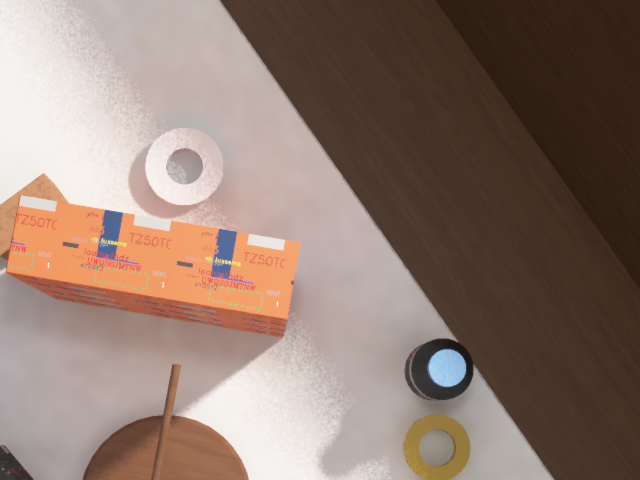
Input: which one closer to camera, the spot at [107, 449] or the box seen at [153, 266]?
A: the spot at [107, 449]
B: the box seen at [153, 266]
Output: B
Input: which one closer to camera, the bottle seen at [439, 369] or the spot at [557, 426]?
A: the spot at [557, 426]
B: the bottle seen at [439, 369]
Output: B
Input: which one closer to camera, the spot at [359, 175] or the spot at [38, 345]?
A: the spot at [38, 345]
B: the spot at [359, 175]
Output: A
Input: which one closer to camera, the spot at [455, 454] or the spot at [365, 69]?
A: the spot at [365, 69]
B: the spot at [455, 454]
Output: B
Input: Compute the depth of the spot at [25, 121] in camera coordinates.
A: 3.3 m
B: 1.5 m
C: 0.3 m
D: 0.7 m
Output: B
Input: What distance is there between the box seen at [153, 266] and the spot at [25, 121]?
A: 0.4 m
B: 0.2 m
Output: A
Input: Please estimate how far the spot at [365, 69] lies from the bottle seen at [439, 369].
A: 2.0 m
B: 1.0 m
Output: B
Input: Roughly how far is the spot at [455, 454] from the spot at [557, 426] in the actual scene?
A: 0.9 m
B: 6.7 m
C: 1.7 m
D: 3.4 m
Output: A
